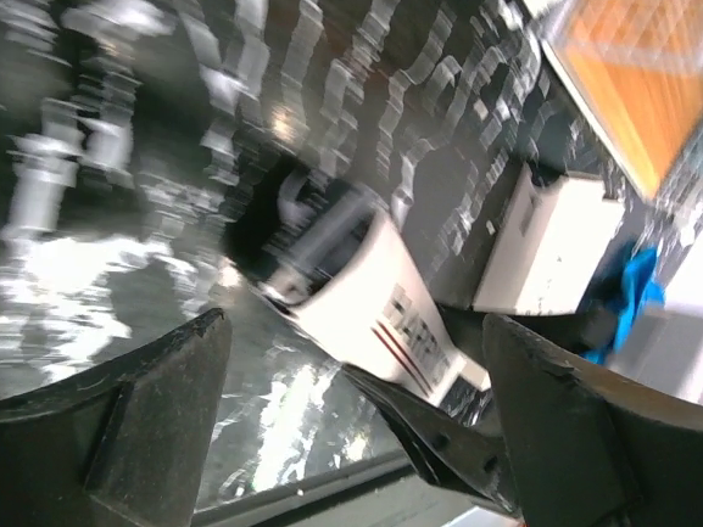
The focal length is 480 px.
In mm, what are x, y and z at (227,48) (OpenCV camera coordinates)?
(-42, -72, 159)

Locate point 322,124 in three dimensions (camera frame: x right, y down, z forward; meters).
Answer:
(-0.012, -0.058, 0.198)

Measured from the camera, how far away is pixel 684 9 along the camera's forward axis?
23.1cm

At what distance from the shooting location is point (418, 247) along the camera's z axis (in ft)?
0.917

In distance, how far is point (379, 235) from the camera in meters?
0.191

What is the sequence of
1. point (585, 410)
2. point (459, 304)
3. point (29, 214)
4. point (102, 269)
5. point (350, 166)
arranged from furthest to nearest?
point (459, 304)
point (350, 166)
point (102, 269)
point (29, 214)
point (585, 410)

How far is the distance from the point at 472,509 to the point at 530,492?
580mm

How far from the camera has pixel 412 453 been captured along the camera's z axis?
24.9 centimetres

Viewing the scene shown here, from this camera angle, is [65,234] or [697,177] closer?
[65,234]

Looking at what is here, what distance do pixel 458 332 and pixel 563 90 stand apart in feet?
0.571

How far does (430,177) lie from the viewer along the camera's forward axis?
25.6 centimetres

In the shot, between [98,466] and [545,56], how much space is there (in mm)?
292

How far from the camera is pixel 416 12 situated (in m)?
0.200

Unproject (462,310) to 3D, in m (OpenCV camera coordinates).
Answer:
(0.062, 0.026, 0.262)

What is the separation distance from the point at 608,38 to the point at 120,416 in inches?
11.18

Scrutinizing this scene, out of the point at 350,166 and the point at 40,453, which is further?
the point at 350,166

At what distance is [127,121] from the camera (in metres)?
0.151

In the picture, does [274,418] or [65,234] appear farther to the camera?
[274,418]

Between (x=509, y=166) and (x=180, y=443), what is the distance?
0.260 meters

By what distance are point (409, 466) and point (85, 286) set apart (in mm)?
360

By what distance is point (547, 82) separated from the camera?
285 mm

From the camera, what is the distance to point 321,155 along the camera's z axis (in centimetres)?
20.4

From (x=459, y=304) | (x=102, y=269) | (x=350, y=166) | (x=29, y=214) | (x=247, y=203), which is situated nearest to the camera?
(x=29, y=214)
